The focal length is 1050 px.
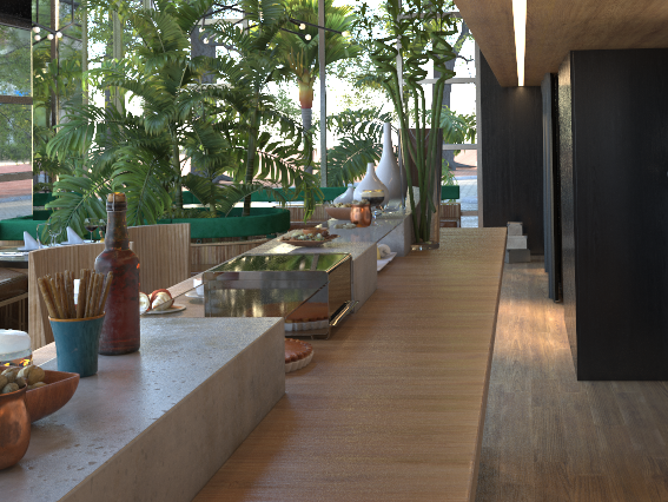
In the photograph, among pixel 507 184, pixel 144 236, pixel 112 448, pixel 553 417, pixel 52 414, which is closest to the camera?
pixel 112 448

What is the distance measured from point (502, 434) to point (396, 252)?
5.38 feet

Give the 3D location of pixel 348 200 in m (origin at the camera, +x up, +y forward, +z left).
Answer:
(0.21, 4.53, -0.06)

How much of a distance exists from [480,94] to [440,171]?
8.34 m

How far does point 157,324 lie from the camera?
215cm

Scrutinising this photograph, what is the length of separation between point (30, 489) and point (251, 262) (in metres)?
1.71

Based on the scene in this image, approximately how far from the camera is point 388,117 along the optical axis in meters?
12.8

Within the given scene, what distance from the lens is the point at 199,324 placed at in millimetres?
2128

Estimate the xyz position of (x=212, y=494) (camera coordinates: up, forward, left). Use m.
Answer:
(-0.35, 1.62, 0.17)

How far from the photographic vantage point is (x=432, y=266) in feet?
13.0

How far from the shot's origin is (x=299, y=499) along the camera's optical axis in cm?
158

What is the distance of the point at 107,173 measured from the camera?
9326 mm

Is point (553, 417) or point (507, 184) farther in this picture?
point (507, 184)

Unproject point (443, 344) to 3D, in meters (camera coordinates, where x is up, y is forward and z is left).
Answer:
(-0.22, 2.59, -0.27)

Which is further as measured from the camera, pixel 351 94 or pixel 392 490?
pixel 351 94

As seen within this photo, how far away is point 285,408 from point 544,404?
4.16 meters

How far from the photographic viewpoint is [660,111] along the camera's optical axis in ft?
20.3

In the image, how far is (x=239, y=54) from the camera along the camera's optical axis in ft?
42.9

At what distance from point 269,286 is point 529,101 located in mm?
10184

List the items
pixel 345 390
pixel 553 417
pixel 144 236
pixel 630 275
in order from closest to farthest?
pixel 345 390 → pixel 144 236 → pixel 553 417 → pixel 630 275

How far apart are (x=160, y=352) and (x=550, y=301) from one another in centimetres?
777

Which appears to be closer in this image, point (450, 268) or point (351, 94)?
point (450, 268)

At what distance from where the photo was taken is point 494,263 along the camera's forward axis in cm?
401
